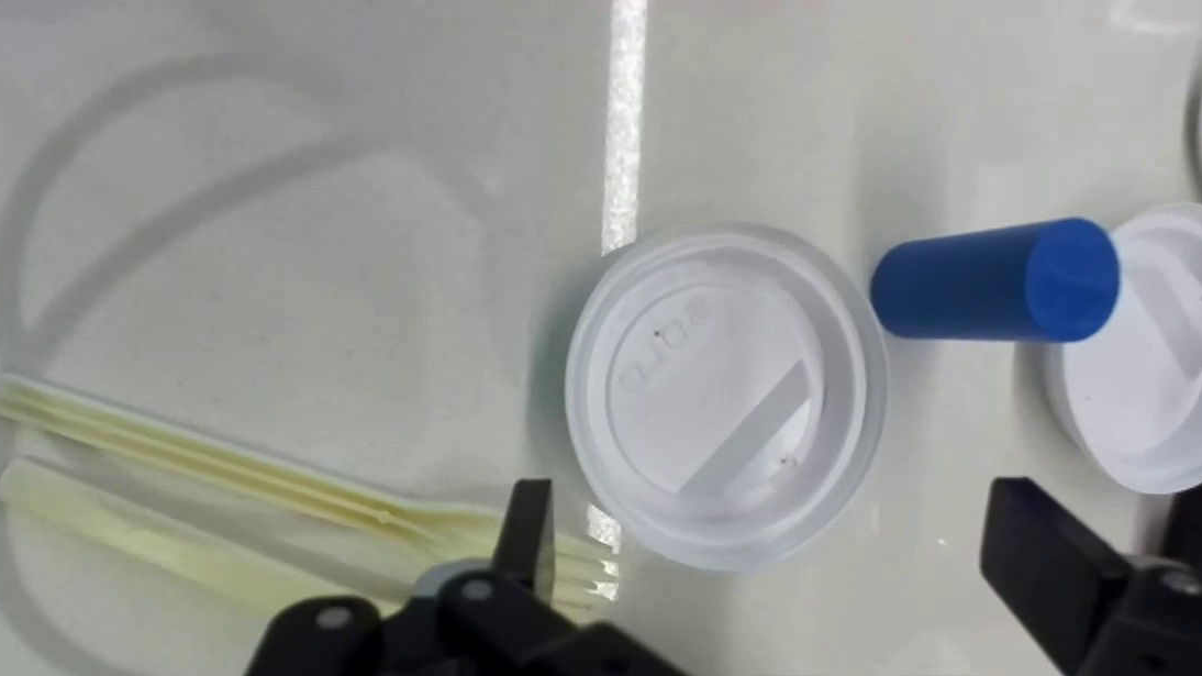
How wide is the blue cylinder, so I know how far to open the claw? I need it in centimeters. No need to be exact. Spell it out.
three centimetres
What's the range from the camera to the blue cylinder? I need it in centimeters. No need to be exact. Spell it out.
twenty centimetres
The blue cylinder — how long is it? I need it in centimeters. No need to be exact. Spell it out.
six centimetres
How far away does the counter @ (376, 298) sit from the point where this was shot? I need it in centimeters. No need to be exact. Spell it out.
twenty centimetres
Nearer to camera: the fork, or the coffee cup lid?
the fork
